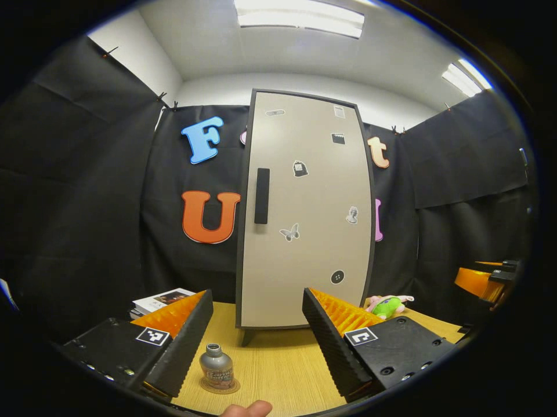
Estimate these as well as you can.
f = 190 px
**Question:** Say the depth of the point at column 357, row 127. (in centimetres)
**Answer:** Roughly 54.1 cm

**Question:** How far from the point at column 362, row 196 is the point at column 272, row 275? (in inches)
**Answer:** Roughly 13.8 in

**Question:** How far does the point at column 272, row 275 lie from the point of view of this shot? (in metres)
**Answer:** Roughly 0.441 m

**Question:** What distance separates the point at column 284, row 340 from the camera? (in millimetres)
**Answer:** Roughly 488 mm

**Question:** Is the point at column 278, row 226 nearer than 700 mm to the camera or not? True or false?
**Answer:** True

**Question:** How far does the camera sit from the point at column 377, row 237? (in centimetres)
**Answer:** Roughly 100.5 cm

